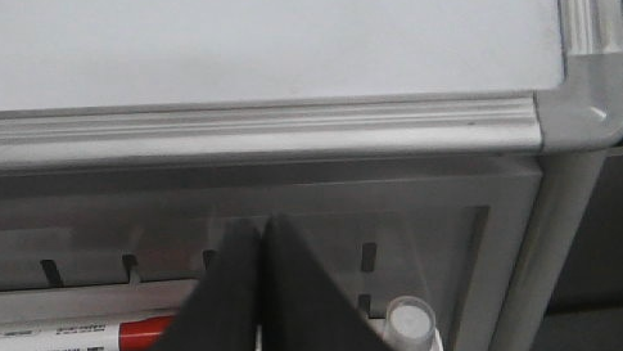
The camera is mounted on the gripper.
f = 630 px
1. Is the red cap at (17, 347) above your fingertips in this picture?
no
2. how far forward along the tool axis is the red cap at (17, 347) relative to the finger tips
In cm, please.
~15.3 cm
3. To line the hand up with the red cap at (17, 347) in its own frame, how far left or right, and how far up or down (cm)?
12.2 cm left and 15.8 cm down
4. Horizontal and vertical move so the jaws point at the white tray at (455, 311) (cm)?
9.7 cm right and 14.5 cm down
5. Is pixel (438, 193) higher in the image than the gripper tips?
yes
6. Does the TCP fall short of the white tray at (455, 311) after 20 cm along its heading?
no
